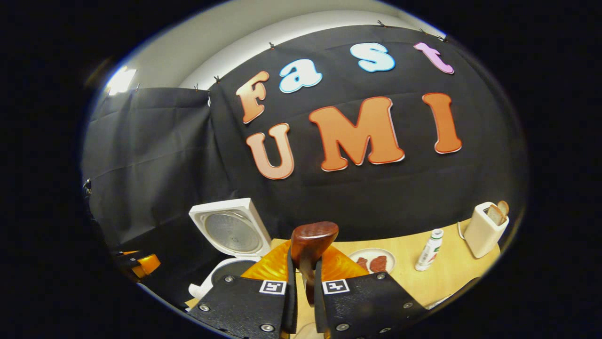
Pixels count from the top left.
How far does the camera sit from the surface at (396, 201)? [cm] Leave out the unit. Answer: 55.6
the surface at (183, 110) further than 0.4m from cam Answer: Yes.
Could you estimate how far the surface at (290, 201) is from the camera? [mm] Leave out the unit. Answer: 839
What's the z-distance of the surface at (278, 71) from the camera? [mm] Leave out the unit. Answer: 629
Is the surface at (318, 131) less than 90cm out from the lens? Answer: Yes.
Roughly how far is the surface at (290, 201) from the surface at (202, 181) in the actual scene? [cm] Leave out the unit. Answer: 63.9
